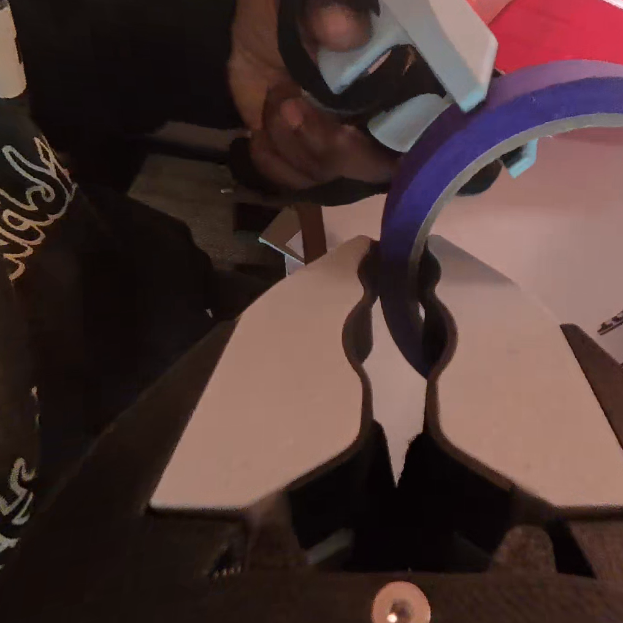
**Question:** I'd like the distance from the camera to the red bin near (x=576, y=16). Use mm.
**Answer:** Approx. 321 millimetres.

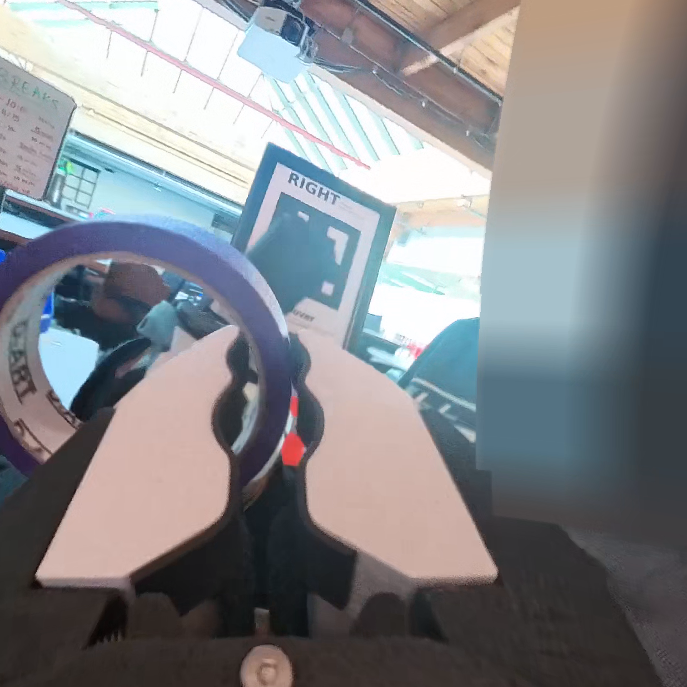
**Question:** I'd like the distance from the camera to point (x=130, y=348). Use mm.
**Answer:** Approx. 241 millimetres.

